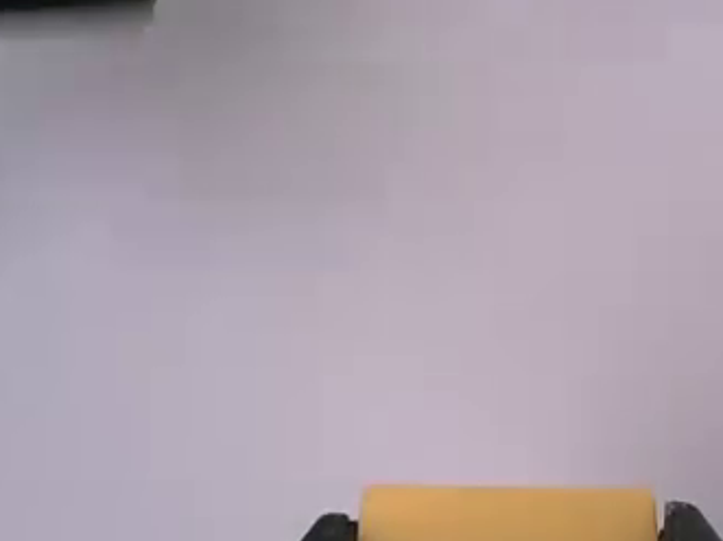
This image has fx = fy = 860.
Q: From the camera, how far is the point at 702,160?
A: Roughly 23.8 cm from the viewpoint.
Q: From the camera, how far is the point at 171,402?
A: Roughly 27.8 cm from the viewpoint.
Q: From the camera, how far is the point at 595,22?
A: Roughly 26.2 cm from the viewpoint.
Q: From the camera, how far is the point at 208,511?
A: Roughly 26.4 cm from the viewpoint.
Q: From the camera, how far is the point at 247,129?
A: Roughly 29.7 cm from the viewpoint.
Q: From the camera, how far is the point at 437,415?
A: Roughly 24.6 cm from the viewpoint.
